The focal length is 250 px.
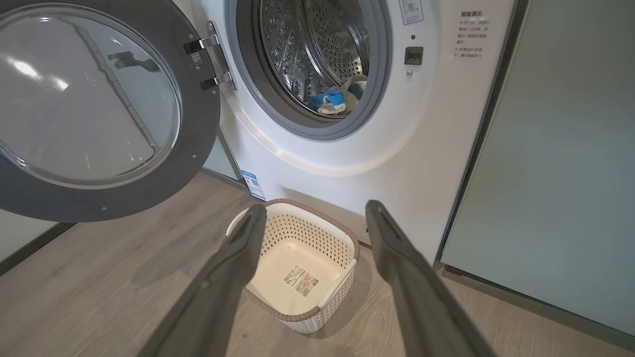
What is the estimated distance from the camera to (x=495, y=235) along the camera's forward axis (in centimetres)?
38.2

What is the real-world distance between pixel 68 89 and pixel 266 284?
1.769 feet

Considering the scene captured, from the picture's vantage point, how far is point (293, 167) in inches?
22.80

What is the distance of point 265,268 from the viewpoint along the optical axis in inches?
24.93

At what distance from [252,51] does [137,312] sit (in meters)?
0.700

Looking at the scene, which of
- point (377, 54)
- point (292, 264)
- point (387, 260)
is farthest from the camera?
point (292, 264)

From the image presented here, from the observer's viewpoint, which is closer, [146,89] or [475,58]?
[475,58]

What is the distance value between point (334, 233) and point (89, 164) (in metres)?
0.491

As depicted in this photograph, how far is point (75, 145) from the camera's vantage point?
1.302 ft

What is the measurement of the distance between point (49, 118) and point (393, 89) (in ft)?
1.731

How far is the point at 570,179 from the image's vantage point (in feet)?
0.900

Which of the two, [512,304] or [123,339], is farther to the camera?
[123,339]

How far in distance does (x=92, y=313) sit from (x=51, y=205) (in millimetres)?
425

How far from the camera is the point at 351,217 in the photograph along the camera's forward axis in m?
0.579

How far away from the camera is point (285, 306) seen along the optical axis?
0.548 meters

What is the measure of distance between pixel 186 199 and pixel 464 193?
91.4cm

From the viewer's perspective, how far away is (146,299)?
0.633 meters

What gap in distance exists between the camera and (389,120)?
37.9 centimetres

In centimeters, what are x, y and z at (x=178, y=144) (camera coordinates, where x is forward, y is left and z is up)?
(49.9, 28.2, 6.5)

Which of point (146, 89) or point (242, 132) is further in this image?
point (242, 132)

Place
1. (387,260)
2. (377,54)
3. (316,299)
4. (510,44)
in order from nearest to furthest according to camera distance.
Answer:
1. (387,260)
2. (510,44)
3. (377,54)
4. (316,299)

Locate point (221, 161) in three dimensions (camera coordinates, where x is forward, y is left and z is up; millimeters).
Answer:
(800, 309, 48)

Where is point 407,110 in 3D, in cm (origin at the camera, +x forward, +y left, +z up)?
(34.9, -13.2, 9.4)
